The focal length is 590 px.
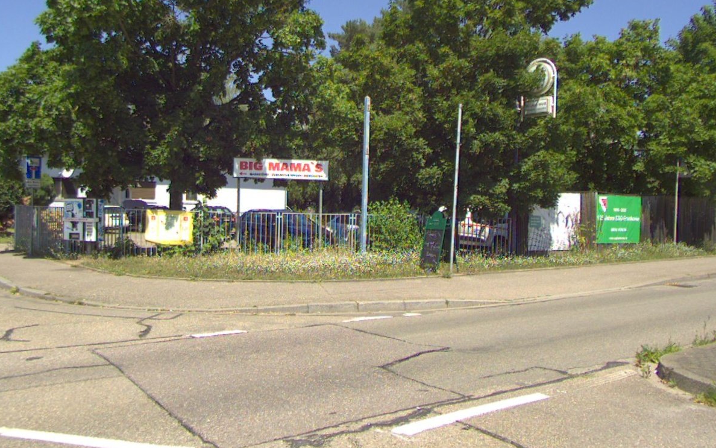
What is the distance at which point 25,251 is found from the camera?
1626 cm

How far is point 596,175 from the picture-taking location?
2431cm

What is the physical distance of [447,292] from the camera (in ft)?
35.3

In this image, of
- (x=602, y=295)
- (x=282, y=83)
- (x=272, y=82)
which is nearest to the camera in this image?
(x=602, y=295)

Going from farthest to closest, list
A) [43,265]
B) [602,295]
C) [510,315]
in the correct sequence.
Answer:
[43,265]
[602,295]
[510,315]

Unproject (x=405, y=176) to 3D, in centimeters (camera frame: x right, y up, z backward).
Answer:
(140, 141, -1855)

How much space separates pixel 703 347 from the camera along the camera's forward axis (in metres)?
6.67

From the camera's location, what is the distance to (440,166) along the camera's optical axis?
16043mm

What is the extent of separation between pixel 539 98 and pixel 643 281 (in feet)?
16.6

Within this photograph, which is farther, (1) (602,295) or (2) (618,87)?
(2) (618,87)

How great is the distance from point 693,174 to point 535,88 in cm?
857

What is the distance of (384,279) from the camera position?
1175 centimetres

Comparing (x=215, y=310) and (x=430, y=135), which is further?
(x=430, y=135)

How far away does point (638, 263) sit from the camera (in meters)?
16.6

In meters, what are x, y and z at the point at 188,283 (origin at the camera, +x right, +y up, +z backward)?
(-3.13, -1.06, -10.67)

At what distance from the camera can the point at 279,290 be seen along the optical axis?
1019cm

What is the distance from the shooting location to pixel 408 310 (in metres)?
9.38

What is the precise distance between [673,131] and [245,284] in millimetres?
17097

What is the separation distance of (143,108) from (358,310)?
8630 mm

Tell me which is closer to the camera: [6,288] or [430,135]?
[6,288]

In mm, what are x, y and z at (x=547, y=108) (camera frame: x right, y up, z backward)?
(4879, 2907, -16219)

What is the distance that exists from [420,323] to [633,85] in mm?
16820

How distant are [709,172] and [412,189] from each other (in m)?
11.0
